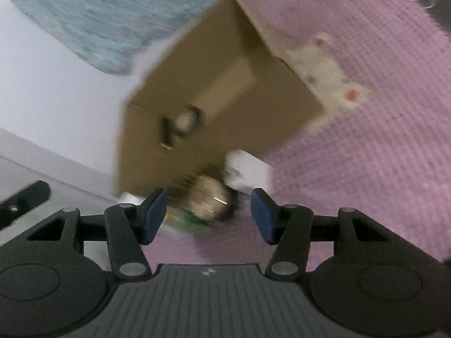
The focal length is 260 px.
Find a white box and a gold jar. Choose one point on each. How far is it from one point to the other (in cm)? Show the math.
White box: at (245, 173), depth ≈ 28.3 cm
Gold jar: at (207, 200), depth ≈ 31.2 cm
Gap across the image ≈ 5.7 cm
Depth gap = 31.2 - 28.3 = 2.9 cm
Distance = √(gap across the image² + depth gap²) = √(5.7² + 2.9²) = 6.4 cm
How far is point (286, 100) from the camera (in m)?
0.256
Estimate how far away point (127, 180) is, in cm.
39.3
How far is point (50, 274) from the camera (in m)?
0.048
